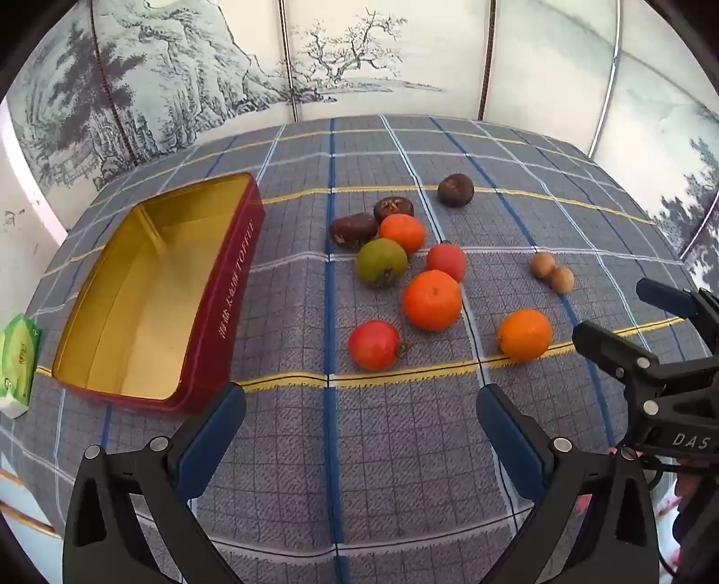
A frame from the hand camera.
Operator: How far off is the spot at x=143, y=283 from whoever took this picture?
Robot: roughly 10.4 in
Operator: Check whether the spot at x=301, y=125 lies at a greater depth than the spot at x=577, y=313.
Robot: yep
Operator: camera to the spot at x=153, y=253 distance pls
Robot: roughly 11.3 in
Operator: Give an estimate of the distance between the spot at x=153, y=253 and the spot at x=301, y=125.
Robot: roughly 17.1 in
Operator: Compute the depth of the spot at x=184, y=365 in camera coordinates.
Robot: roughly 5.3 in
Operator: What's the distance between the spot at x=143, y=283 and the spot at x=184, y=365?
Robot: roughly 8.6 in
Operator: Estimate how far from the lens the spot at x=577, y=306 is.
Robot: roughly 7.2 in
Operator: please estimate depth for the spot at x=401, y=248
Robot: roughly 8.1 in
